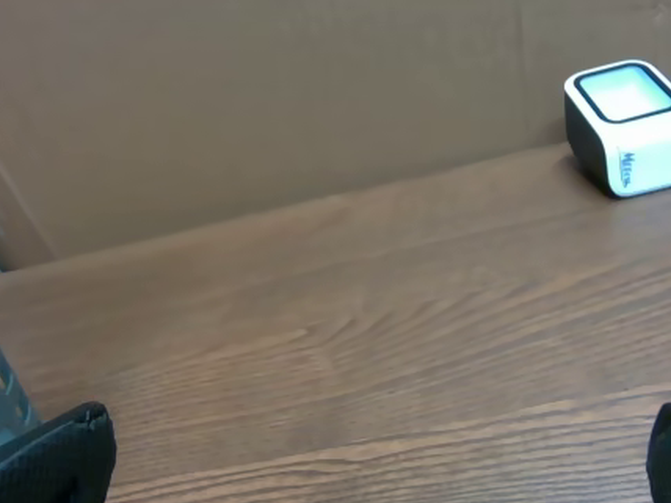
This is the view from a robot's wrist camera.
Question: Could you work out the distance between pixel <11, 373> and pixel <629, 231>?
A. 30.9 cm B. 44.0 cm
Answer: B

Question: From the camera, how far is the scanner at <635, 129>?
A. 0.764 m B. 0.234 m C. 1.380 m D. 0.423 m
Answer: D

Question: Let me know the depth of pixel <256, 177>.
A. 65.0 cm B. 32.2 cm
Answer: A

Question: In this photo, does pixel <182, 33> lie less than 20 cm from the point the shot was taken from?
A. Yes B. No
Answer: B

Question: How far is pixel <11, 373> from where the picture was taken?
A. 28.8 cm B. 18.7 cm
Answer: A

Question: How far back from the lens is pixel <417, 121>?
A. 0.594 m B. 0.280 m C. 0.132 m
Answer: A

